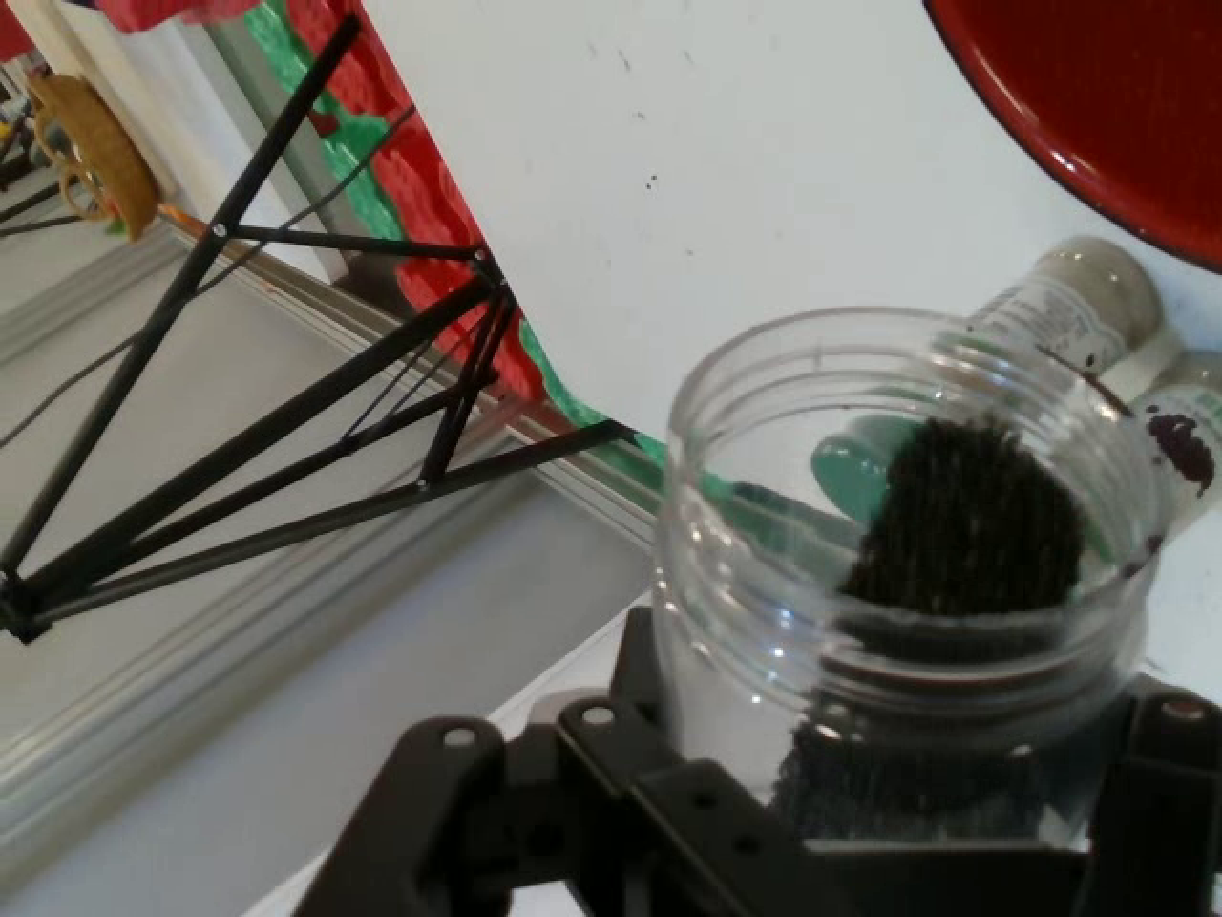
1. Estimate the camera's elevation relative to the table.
The camera is at 23.0 centimeters.
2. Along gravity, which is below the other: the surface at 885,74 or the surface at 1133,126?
It's the surface at 885,74.
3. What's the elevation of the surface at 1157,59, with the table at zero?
Its height is 3.4 centimeters.
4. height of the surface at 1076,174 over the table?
Its height is 6.0 centimeters.
